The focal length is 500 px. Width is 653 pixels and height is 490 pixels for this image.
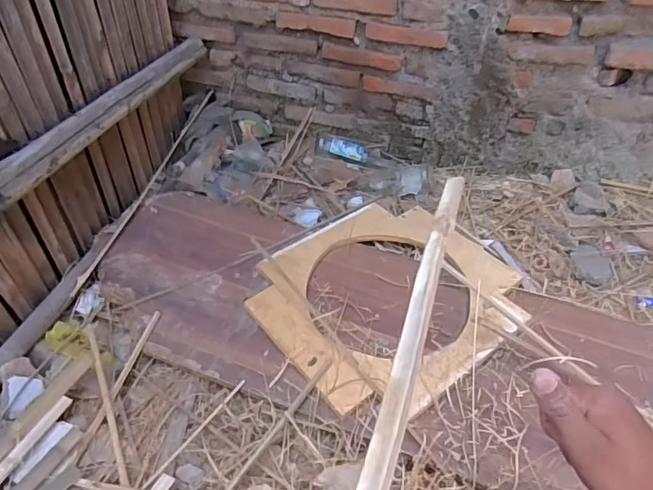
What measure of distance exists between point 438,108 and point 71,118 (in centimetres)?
86.6

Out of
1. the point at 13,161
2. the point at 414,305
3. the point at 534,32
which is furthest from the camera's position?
the point at 534,32

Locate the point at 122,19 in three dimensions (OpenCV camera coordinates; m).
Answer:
(-0.447, -0.495, 1.093)

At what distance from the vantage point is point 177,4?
1.336 meters

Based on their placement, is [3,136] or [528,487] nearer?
[528,487]

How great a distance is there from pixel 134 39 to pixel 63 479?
92.1cm

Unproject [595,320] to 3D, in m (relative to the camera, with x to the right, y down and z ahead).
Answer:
(0.526, 0.148, 0.972)

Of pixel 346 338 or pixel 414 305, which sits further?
pixel 346 338

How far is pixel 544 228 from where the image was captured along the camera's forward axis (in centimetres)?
118.4

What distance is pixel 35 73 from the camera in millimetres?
899

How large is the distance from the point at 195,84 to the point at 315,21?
1.349ft

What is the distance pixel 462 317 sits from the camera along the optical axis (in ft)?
3.180

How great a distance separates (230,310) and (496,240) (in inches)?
24.34

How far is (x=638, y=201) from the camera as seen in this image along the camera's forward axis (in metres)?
1.289

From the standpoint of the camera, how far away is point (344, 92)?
1.366 m

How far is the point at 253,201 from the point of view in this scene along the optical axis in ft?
4.147

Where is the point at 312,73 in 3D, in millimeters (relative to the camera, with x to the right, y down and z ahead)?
(-37, -468, 1358)

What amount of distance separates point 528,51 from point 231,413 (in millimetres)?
1031

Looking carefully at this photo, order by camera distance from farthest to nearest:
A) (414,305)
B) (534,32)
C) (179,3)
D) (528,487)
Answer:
(179,3) → (534,32) → (528,487) → (414,305)

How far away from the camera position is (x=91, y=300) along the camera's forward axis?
105.2 centimetres

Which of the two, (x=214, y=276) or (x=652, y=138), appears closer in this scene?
(x=214, y=276)

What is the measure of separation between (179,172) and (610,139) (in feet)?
3.611

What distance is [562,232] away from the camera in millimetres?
1184
